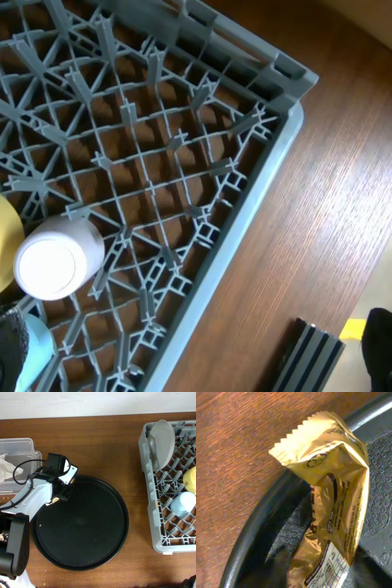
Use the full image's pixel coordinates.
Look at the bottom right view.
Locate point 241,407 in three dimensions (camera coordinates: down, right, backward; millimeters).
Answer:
(-55, -34, -124)

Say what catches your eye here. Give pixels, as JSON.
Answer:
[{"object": "gold-brown wrapper", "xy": [331, 490]}]

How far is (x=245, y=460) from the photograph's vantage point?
0.416 feet

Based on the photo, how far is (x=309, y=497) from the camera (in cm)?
10.8

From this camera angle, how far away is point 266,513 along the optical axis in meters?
0.10

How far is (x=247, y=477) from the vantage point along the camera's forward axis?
127mm

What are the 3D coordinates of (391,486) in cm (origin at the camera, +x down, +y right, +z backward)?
(-0.2, 5.8, -9.8)

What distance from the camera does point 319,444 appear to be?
0.07 metres

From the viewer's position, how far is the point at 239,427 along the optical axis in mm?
125

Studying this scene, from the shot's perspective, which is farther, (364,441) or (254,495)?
(254,495)

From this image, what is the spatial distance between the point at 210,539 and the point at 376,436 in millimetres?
134

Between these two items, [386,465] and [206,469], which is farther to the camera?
[206,469]

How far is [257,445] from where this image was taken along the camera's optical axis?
0.404 ft

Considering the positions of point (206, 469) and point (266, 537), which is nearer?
point (266, 537)

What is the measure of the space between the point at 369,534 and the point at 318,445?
0.226 ft

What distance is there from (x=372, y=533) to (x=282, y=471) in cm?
7.1

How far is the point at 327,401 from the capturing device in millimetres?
108

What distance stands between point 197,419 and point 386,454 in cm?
12.8
